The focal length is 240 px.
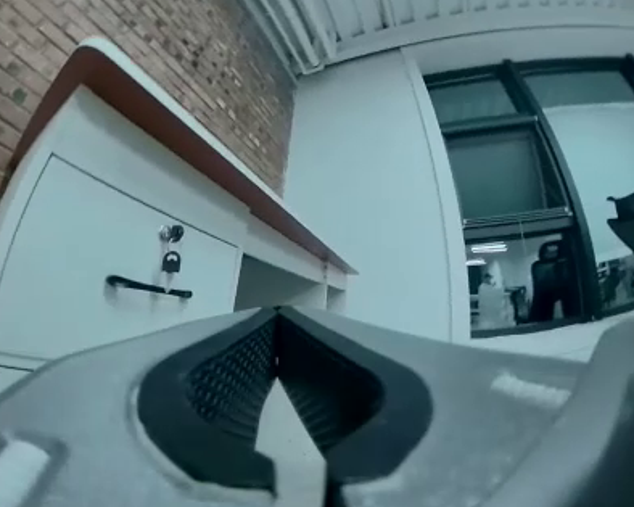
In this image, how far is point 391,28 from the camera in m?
1.647

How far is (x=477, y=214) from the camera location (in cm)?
158.2

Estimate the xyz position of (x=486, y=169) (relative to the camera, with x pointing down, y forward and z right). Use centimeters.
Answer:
(-55.0, 161.5, 129.8)

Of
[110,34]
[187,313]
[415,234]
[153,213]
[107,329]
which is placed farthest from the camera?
[415,234]

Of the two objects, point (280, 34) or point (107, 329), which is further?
point (280, 34)

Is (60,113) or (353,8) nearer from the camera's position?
(60,113)

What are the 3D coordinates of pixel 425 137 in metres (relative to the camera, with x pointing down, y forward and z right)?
(-0.745, 1.490, 0.768)

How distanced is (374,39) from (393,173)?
1437mm

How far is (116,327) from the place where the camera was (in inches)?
7.99

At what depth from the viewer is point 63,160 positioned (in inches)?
5.25

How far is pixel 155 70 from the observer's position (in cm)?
63.8

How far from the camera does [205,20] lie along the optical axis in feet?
2.684

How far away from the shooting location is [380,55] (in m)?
1.774

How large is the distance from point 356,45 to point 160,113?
2.429 meters

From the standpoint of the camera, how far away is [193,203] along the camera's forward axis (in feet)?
0.972

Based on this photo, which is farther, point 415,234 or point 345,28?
point 345,28

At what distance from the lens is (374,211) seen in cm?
149.5

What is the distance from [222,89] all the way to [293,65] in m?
1.247

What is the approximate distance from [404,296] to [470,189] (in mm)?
976

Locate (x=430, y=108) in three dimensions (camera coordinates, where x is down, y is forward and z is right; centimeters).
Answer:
(-99.6, 151.6, 87.1)

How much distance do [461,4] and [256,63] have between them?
1.989 meters

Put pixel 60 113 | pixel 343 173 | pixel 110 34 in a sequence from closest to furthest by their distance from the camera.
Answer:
pixel 60 113, pixel 110 34, pixel 343 173

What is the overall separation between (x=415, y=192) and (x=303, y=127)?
106.2 cm
